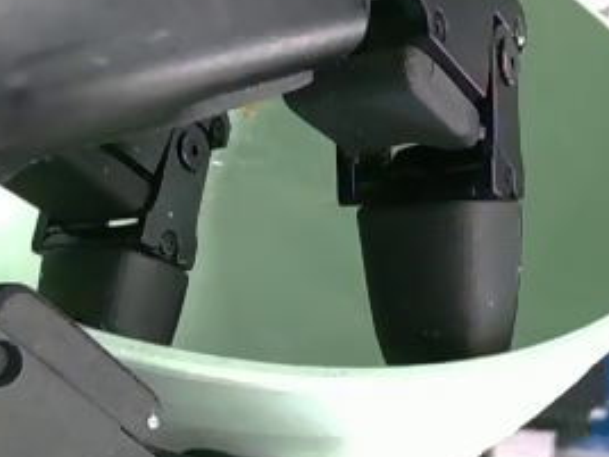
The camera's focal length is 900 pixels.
1. Which one is deeper in the image, pixel (x=335, y=435) or pixel (x=60, y=383)?
(A) pixel (x=335, y=435)
(B) pixel (x=60, y=383)
(A) pixel (x=335, y=435)
2. From the camera, how far is pixel (x=410, y=419)?
(A) 8.8 centimetres
(B) 13.0 centimetres
(B) 13.0 centimetres
3. Please estimate how far pixel (x=410, y=419) lies from pixel (x=26, y=455).
(A) 15.4 centimetres
(B) 9.6 centimetres
(C) 5.9 centimetres
(D) 3.7 centimetres
(C) 5.9 centimetres
4. the depth at pixel (x=48, y=394)?
(A) 60.1 centimetres
(B) 17.3 centimetres
(C) 32.2 centimetres
(D) 9.3 centimetres
(D) 9.3 centimetres
